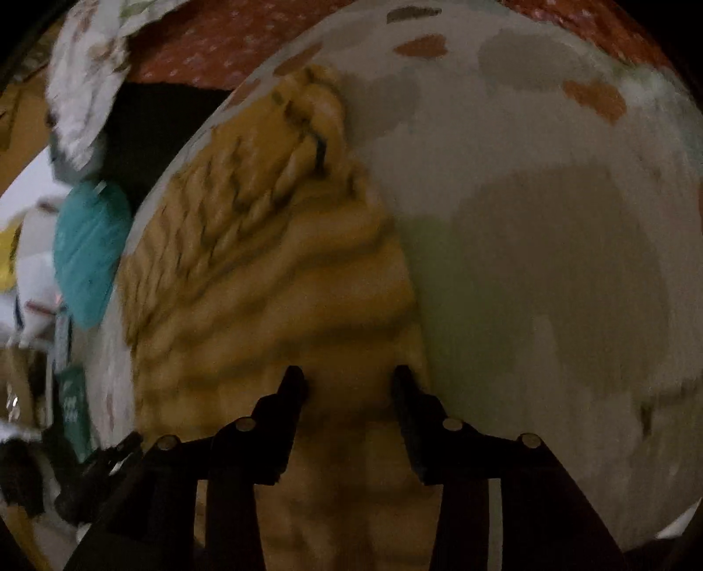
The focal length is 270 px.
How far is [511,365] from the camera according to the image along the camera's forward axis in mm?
106

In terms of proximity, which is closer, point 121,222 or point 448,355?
point 448,355

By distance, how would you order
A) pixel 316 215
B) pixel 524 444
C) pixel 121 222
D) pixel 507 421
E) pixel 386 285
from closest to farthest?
pixel 524 444 → pixel 507 421 → pixel 386 285 → pixel 316 215 → pixel 121 222

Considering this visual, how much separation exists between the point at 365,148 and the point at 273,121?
10.5 cm

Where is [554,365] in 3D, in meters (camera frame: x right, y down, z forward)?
(0.095, 0.029, 0.095)

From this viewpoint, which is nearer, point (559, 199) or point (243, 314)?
point (559, 199)

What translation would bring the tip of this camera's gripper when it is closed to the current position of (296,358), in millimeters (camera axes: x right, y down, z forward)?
(-28, -5, 16)

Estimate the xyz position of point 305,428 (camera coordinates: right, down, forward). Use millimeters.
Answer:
(-23, 69, 135)

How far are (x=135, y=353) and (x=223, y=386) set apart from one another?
8.68 inches

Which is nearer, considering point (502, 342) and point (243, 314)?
point (502, 342)

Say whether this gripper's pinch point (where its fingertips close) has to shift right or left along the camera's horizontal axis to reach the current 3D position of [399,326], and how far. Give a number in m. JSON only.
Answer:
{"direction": "right", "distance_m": 0.025}

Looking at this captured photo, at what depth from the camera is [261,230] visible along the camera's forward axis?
0.19 m

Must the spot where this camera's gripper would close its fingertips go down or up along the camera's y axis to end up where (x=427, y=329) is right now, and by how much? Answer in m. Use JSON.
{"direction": "up", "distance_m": 0.022}

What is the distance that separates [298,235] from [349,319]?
0.06m

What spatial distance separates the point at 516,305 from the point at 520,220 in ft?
0.15

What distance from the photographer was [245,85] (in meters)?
0.34

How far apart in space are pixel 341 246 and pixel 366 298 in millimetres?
35

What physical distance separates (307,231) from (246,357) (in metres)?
0.09

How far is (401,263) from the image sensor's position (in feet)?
0.46

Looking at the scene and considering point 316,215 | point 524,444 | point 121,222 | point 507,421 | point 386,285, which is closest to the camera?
point 524,444

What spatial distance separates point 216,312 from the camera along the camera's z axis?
0.648 feet

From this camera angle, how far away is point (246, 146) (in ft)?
0.71

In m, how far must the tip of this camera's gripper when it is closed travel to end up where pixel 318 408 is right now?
0.03

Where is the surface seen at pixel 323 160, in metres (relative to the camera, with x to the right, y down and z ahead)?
(-0.016, -0.099, 0.171)

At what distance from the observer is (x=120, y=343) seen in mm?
402

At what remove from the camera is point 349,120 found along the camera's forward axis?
194 millimetres

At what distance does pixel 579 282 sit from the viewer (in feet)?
0.31
